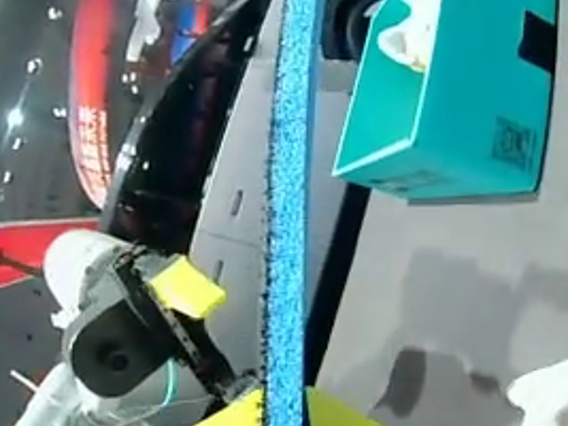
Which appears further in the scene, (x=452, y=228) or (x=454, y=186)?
(x=452, y=228)

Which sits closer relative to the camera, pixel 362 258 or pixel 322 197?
pixel 362 258

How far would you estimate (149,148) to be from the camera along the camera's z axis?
263.7 centimetres

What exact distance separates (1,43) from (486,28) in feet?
19.847

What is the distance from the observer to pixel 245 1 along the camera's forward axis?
2.609m

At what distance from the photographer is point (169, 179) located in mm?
2667

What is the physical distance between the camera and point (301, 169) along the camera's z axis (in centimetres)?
7.6

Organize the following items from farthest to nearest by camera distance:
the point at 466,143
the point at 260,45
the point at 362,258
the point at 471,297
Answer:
the point at 260,45 → the point at 362,258 → the point at 471,297 → the point at 466,143

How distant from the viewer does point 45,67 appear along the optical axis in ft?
17.715

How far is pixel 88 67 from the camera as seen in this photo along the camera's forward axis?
5.619 m

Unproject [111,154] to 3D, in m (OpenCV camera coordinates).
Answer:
(-2.321, -0.803, 5.761)

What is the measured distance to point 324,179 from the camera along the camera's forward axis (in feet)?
8.741

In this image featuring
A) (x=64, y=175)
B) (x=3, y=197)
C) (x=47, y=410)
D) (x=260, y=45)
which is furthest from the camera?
(x=64, y=175)

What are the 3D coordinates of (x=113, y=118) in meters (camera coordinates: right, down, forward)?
(-2.318, -1.306, 5.778)

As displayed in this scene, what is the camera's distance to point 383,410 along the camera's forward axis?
0.592 metres

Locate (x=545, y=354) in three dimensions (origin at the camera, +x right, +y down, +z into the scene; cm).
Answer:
(21.3, 11.3, 31.0)

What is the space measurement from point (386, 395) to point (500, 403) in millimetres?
276

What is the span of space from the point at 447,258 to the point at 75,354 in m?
0.445

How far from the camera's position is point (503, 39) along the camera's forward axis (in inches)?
14.96

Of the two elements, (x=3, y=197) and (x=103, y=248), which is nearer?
(x=103, y=248)

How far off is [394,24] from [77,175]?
597.7 centimetres

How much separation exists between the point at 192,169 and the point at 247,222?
0.473 metres

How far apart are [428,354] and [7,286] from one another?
21.025 ft
